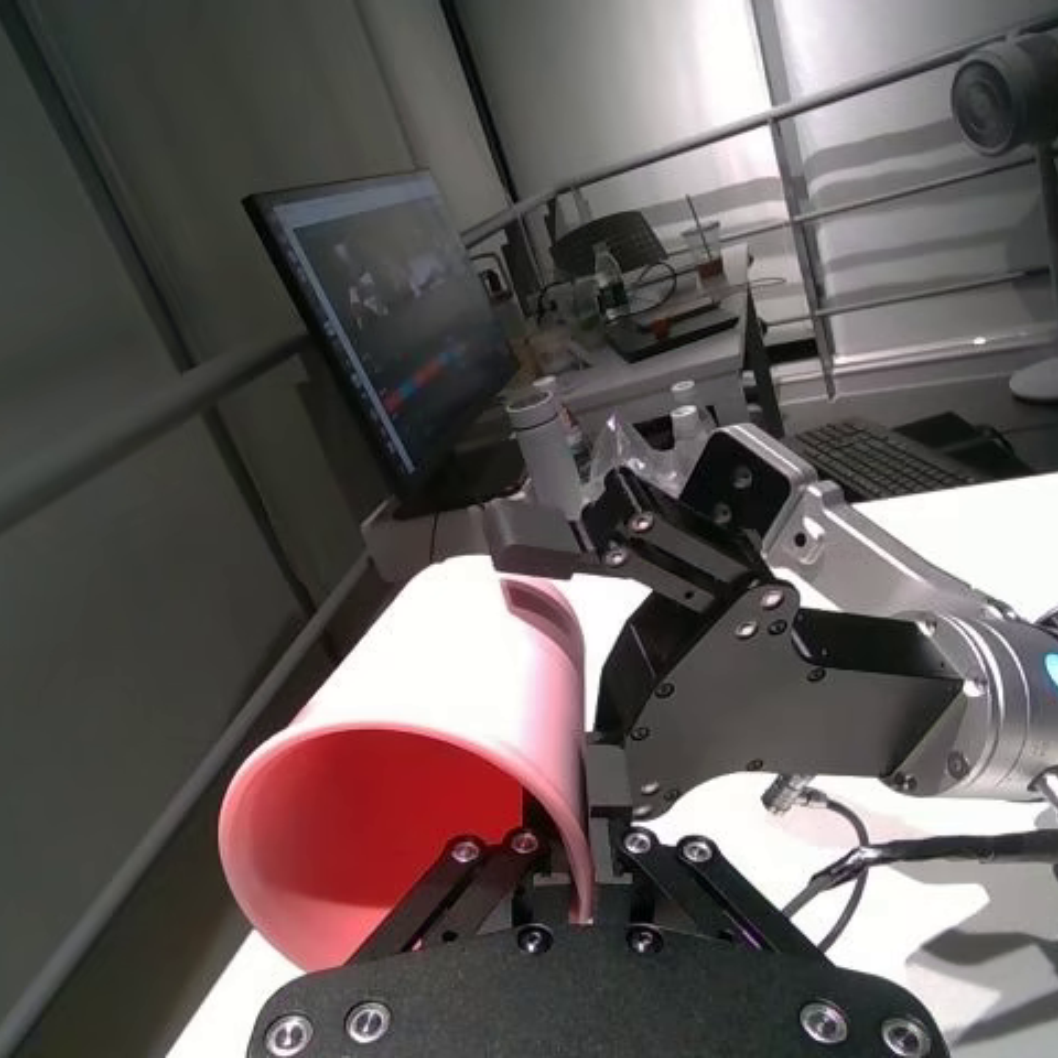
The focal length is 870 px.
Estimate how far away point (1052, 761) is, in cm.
24.8
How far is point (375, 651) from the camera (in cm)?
16.8
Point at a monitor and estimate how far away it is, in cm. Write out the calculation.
Pixel: (371, 258)
Opposite edges: (335, 186), (462, 430)
Apparent size = √((462 - 335)² + (430 - 186)²) = 275 px
True size ≈ 36.6 cm
Distance = focal length × true size / apparent size = 870 × 36.6 / 275 = 115.8 cm
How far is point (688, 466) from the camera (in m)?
1.140
